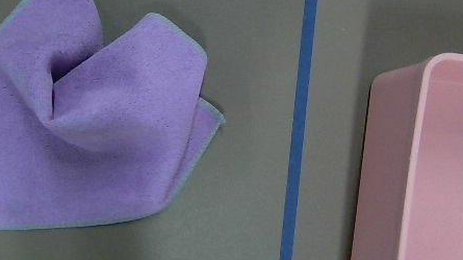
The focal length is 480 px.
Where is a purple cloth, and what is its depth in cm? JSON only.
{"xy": [88, 133], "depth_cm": 32.9}
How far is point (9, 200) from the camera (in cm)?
38.2
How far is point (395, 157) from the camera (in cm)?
31.3
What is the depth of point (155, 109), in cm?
33.5
